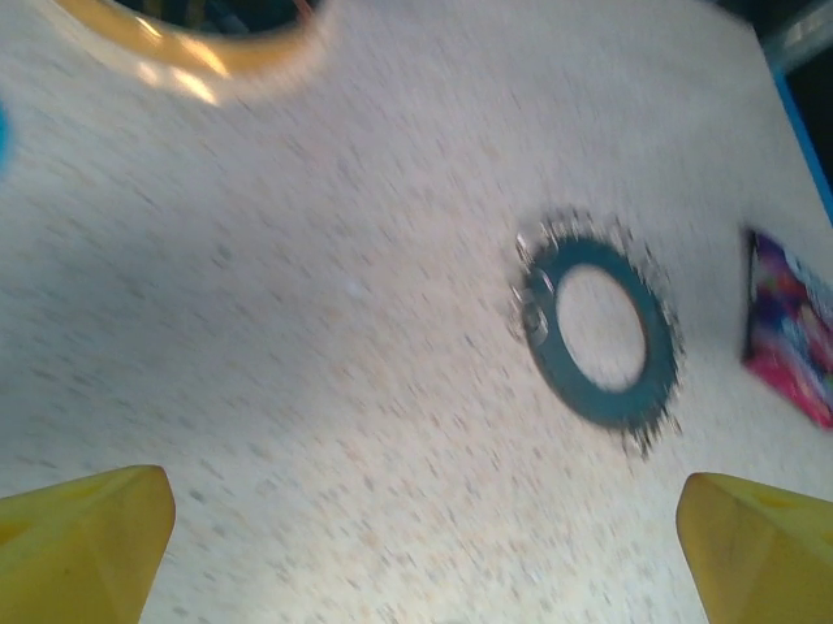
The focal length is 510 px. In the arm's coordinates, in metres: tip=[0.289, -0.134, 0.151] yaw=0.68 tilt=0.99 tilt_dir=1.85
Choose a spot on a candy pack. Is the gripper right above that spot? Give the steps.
Candy pack: pixel (788, 350)
Where the gripper would land: (248, 512)
Offset right in the picture ≈ 0.407 m
Offset up in the picture ≈ 0.130 m
Picture right, in the arm's axes = (cos(yaw), sin(yaw)) = (cos(0.68), sin(0.68)) = (0.778, 0.629)
Picture up, in the arm's axes = (-sin(yaw), cos(yaw)) = (-0.629, 0.778)
Move = offset right × picture right + offset up × picture up = 0.407 × (0.778, 0.629) + 0.130 × (-0.629, 0.778) = (0.235, 0.357) m
New position = tip + move = (0.289, -0.134) + (0.235, 0.357) = (0.524, 0.223) m
Length of the move = √(0.235² + 0.357²) = 0.427 m
Lined up (within 0.02 m)? 0.427 ≥ 0.02, so no
